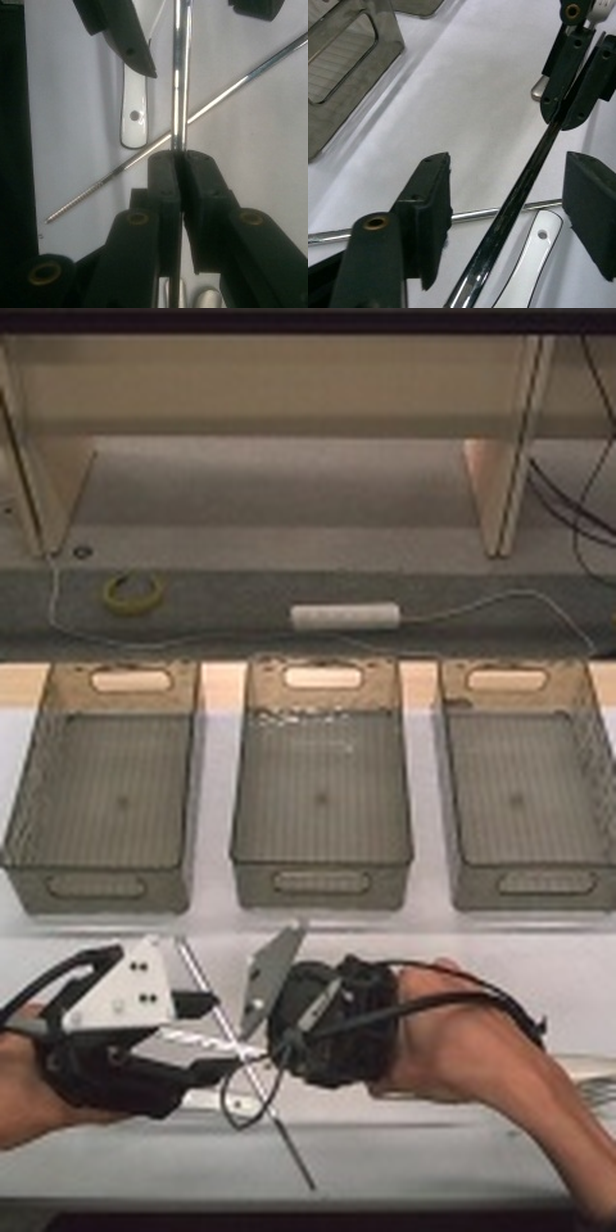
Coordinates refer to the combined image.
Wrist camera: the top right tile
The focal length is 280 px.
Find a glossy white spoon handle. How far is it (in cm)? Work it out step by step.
Location: (534, 255)
Opposite edges: (519, 257), (542, 269)
Size in the image = √((542 - 519)² + (269 - 257)²) = 26 px
Physical size ≈ 1.4 cm
Depth = focal length · physical size / size in the image = 280 · 1.4 / 26 = 15.1 cm
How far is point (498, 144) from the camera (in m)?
0.22
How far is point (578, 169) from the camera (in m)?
0.09
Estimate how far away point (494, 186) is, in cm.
19.8
